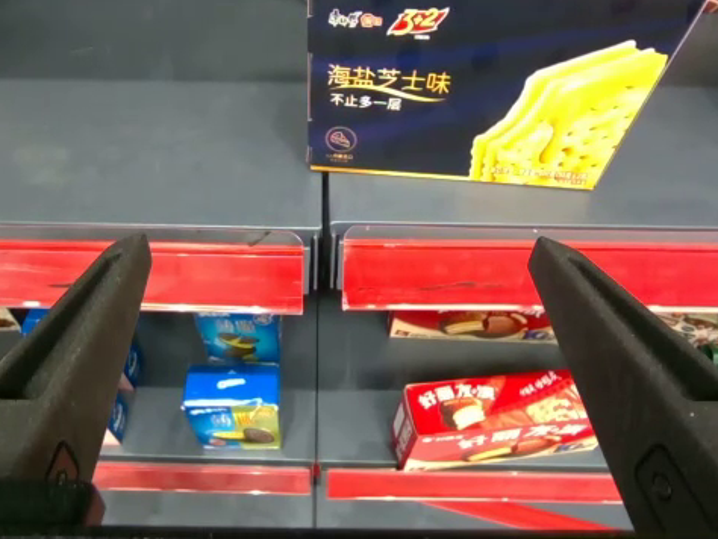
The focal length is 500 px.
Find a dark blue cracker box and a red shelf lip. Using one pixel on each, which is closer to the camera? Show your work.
Dark blue cracker box: pixel (231, 395), depth ≈ 50.2 cm
Red shelf lip: pixel (241, 276), depth ≈ 26.3 cm
Compare the depths: 26.3 < 50.2
Closer: red shelf lip
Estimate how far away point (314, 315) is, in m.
0.707
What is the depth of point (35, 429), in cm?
7.1
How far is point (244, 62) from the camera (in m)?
0.361
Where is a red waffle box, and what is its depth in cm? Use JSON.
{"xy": [473, 420], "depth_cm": 50.4}
